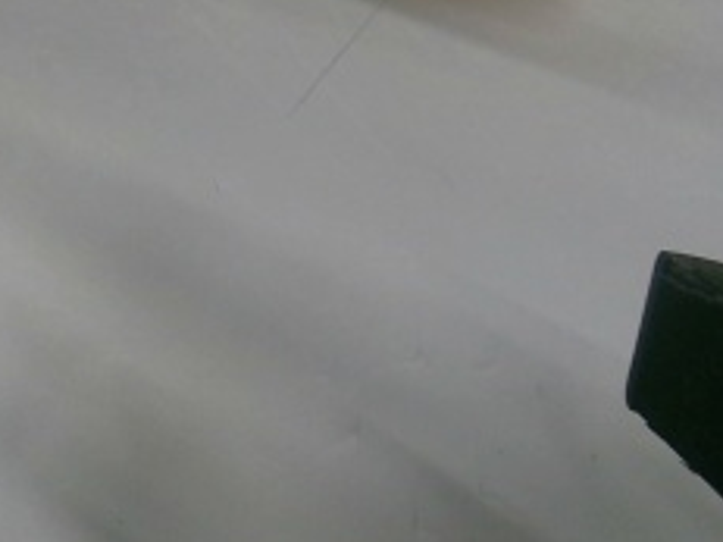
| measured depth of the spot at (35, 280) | 130 mm. |
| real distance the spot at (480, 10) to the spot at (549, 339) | 106 mm. |
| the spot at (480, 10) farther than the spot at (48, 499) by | 93 mm. |
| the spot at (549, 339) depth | 142 mm. |
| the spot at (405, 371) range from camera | 133 mm. |
